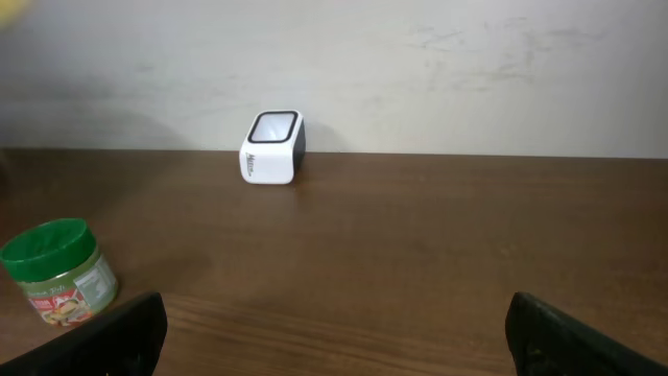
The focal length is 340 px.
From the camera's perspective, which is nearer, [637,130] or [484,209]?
[484,209]

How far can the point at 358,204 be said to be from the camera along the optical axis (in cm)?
48.0

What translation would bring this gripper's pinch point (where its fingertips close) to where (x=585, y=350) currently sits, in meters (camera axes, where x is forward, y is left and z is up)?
(-0.029, -0.050, 0.003)

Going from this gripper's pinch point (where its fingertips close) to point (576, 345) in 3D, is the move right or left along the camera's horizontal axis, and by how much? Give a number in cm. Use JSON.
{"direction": "right", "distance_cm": 5.0}

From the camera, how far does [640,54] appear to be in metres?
0.468

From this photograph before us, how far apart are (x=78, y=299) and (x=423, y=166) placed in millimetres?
486

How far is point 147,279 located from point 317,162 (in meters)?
0.338

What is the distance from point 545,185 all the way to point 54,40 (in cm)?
93.9

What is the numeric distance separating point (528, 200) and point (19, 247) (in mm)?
569

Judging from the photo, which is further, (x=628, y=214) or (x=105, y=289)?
(x=628, y=214)

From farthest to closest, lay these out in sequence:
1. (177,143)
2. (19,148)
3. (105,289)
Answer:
1. (19,148)
2. (177,143)
3. (105,289)

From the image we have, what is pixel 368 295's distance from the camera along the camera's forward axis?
0.329m

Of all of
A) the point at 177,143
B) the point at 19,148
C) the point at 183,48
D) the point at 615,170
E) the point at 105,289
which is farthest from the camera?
the point at 19,148

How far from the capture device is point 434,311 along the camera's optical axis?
304 mm

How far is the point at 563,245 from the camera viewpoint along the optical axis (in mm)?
367

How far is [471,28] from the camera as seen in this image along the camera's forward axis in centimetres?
50.3

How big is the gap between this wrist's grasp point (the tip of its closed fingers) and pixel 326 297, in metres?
0.247

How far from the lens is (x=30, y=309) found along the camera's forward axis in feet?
1.144

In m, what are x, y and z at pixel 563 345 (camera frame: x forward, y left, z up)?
(0.071, -0.049, -0.034)

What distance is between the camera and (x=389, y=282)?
0.342 meters

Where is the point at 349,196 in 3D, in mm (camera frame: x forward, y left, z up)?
(500, -27, -15)

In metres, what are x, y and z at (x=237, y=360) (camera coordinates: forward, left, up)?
(0.278, 0.077, -0.144)

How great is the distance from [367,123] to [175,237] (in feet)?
1.204

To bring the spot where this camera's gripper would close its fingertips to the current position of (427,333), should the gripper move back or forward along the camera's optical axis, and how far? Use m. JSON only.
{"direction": "forward", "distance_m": 0.190}

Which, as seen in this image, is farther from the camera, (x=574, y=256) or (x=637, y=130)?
(x=637, y=130)

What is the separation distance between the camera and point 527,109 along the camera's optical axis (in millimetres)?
538

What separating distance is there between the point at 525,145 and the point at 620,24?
19.8cm
